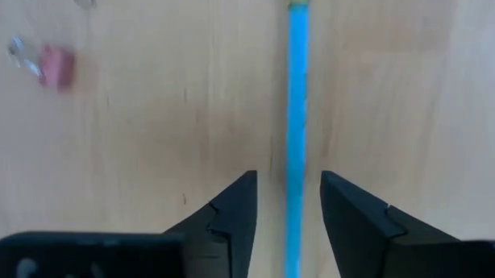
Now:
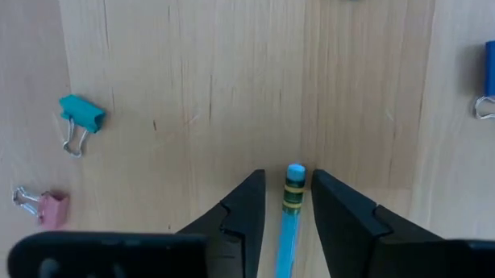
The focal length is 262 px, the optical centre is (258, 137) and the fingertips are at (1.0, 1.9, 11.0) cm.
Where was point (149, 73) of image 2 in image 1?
out of view
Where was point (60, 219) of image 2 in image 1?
[63, 80]
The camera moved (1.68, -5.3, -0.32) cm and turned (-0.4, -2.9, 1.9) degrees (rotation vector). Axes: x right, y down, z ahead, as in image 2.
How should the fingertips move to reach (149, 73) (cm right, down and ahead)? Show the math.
Match in image 1: out of view, so can't triangulate
Depth: about 9.8 cm
Right of the camera = (x - centre x) * depth / focal length = (149 - 258) * 9.8 / 262 = -4.1 cm
Down from the camera = (y - centre y) * depth / focal length = (73 - 137) * 9.8 / 262 = -2.4 cm
From the fingertips = (right, down, depth) - fingertips = (-4.1, -2.4, 9.8) - (1.0, 1.9, 11.0) = (-5.1, -4.3, -1.2) cm
Would the fingertips close on that exact spot? no
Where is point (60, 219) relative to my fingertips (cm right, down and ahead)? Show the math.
Match in image 1: (63, 80)
Lens distortion: small
Corrected for the turn = (63, 80) rotated by (0.4, 2.9, -1.9) degrees = (81, 86)
Shift in y = 86 - 219 = -133 px
Pixels from centre = 86 - 137 = -51 px
Depth = (focal length * move down - pixels from centre * move ahead) / shift = (262 * (-5.3) - (-51) * (-0.32)) / (-133) = (-1388.6 - 16.32) / (-133) = -1404.92 / (-133) = 10.6 cm
Right of the camera = (x - centre x) * depth / focal length = (60 - 258) * 10.6 / 262 = -8.0 cm
Down from the camera = (y - centre y) * depth / focal length = (219 - 137) * 10.6 / 262 = 3.3 cm
From the fingertips = (right, down, depth) - fingertips = (-8.0, 3.3, 10.6) - (1.0, 1.9, 11.0) = (-9.0, 1.4, -0.4) cm
Would the fingertips close on that exact spot? no
